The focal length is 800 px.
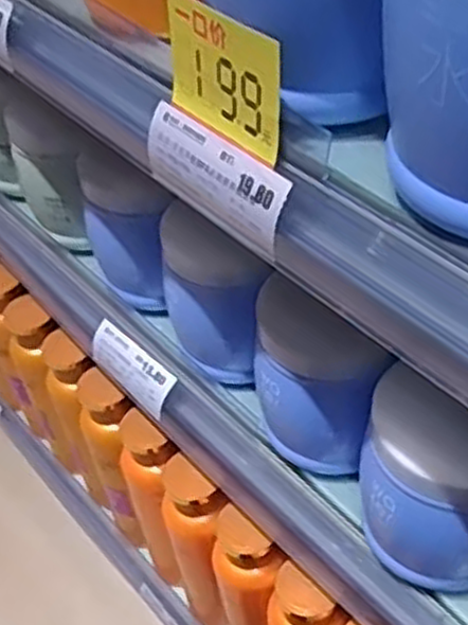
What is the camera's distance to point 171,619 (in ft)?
2.474

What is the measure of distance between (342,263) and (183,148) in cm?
9.4

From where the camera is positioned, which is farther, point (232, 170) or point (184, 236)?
point (184, 236)

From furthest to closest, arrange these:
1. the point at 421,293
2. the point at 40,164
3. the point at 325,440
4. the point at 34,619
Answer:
1. the point at 34,619
2. the point at 40,164
3. the point at 325,440
4. the point at 421,293

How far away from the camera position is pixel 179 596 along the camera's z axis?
75.0 cm

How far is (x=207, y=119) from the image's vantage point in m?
0.351

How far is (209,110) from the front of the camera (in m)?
0.350

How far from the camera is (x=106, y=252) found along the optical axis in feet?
2.008

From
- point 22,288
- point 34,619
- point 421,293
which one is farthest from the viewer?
point 34,619

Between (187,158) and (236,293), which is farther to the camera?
(236,293)

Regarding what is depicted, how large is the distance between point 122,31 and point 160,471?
35.2cm

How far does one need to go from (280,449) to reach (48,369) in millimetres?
284

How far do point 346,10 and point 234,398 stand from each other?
0.320 metres

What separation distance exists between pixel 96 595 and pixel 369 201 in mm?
774

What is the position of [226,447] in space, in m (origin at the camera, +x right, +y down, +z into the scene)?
(-0.006, 0.096, 0.565)

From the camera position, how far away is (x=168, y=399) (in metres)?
0.590

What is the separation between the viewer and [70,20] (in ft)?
1.410

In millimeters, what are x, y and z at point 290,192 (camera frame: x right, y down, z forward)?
(23, -48, 321)

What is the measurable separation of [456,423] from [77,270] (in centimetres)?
37.9

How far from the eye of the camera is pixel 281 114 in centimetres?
31.8

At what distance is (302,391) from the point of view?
460 millimetres

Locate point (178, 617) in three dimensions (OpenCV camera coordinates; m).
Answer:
(-0.053, 0.290, 0.747)

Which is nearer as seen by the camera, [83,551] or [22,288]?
[22,288]
